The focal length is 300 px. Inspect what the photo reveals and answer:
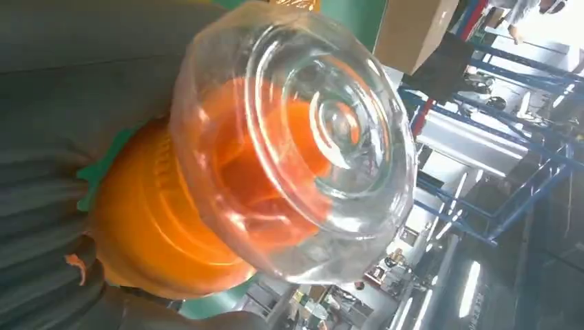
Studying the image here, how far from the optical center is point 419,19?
0.710 metres

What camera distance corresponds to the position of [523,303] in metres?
2.288

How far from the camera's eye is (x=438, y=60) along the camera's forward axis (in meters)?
1.674

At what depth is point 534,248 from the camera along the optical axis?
8.458 feet

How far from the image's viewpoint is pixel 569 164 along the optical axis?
189.7 centimetres

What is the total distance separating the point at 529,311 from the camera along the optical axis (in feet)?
7.407

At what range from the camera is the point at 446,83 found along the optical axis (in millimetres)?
1675
